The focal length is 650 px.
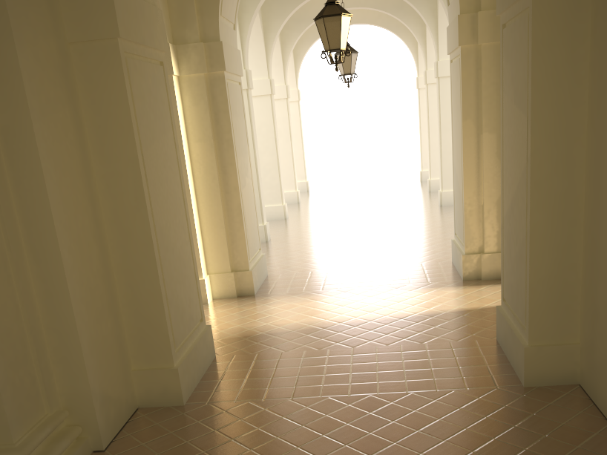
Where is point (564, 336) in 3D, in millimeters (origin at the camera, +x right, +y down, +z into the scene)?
(2552, 1054, 6220)

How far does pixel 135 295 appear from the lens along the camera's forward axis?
6.57 meters

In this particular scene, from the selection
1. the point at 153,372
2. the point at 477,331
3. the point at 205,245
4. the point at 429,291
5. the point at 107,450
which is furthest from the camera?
the point at 205,245

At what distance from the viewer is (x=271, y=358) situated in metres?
7.84

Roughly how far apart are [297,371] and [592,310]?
322 centimetres

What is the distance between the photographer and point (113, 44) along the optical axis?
20.4 ft

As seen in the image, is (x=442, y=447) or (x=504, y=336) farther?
(x=504, y=336)

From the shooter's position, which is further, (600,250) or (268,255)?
(268,255)

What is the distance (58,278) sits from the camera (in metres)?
5.56

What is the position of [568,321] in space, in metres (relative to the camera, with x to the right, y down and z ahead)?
(2.57, 0.90, 6.19)

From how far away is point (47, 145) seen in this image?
5563 mm

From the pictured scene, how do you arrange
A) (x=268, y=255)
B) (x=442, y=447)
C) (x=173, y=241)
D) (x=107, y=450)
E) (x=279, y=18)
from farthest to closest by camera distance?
1. (x=279, y=18)
2. (x=268, y=255)
3. (x=173, y=241)
4. (x=107, y=450)
5. (x=442, y=447)

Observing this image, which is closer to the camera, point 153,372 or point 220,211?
point 153,372

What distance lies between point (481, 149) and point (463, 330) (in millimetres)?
3428

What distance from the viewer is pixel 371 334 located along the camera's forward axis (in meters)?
8.39

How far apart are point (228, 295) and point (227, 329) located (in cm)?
186

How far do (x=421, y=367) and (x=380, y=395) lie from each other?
86 centimetres

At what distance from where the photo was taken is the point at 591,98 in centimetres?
580

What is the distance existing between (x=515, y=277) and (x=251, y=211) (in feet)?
19.6

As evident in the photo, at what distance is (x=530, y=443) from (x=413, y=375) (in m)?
1.84

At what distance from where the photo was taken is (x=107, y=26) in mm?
6150

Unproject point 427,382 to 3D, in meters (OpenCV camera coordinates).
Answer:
(1.31, 1.61, 6.64)

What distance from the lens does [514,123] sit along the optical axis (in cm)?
662
